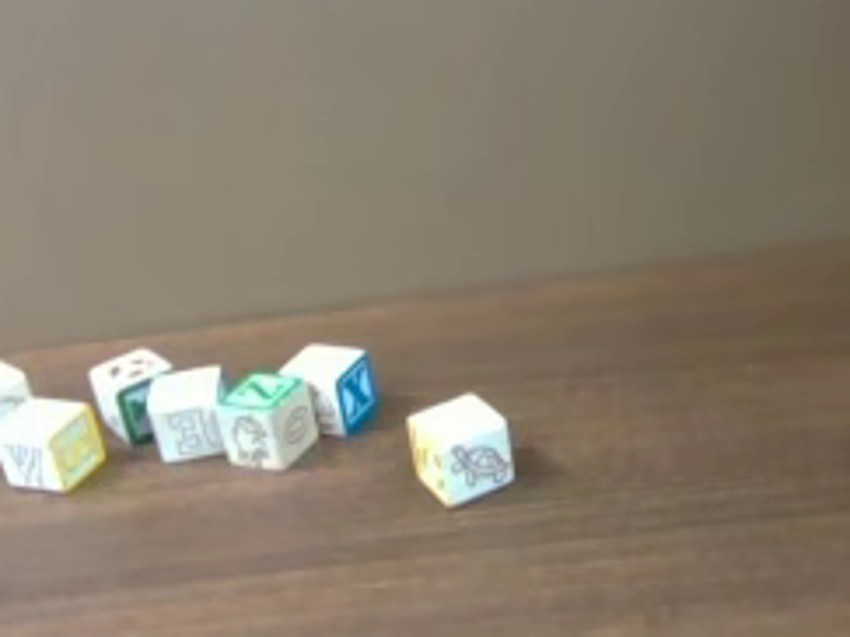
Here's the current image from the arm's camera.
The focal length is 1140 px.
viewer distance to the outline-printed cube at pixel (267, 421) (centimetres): 48.2
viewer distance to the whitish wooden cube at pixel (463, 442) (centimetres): 44.6
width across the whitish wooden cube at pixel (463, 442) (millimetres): 36
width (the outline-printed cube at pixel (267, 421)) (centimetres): 4.0
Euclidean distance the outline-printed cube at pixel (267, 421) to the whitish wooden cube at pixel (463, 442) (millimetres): 92
